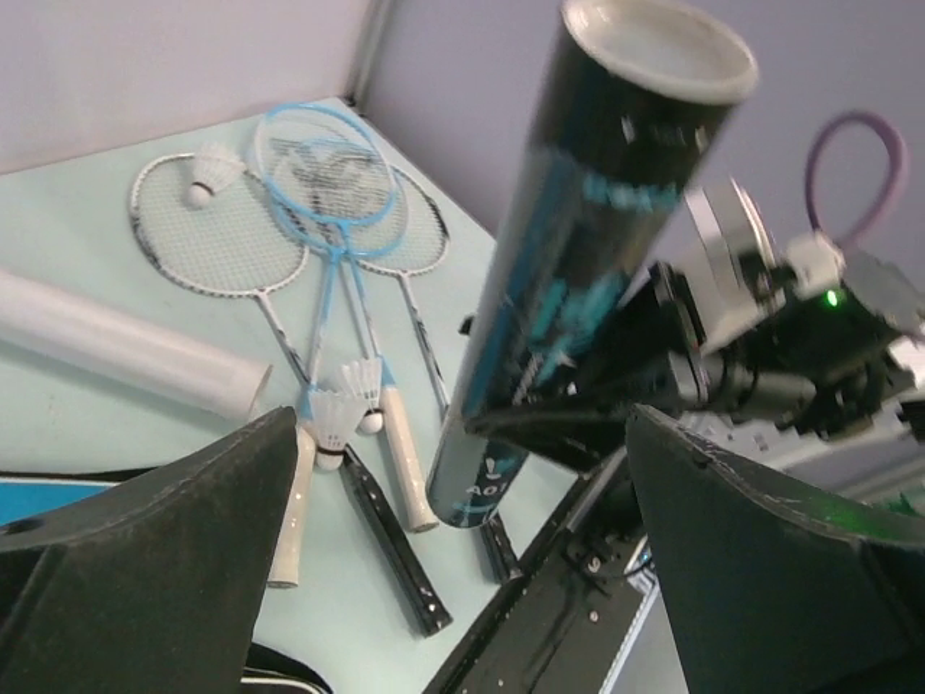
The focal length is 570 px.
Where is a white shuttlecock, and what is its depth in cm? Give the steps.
Pixel: (217, 165)
Endpoints: (193, 160), (222, 188)
Size in pixels = √((222 - 193)² + (188 - 160)²) = 40 px
True size ≈ 5.2 cm
Depth = focal length · true size / size in pixels = 570 · 5.2 / 40 = 74.1 cm
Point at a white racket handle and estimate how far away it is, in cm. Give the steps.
Pixel: (393, 430)
Endpoints: (390, 386), (425, 529)
Size in pixels = √((425 - 390)² + (529 - 386)²) = 147 px
True size ≈ 16.1 cm
Depth = focal length · true size / size in pixels = 570 · 16.1 / 147 = 62.4 cm
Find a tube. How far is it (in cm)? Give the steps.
Pixel: (55, 324)
Endpoints: (115, 379), (136, 319)
Size in pixels = √((136 - 115)² + (379 - 319)²) = 64 px
True size ≈ 5.8 cm
Depth = focal length · true size / size in pixels = 570 · 5.8 / 64 = 51.7 cm
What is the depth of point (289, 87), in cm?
88.4
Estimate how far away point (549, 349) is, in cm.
27.2
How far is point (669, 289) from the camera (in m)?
0.307
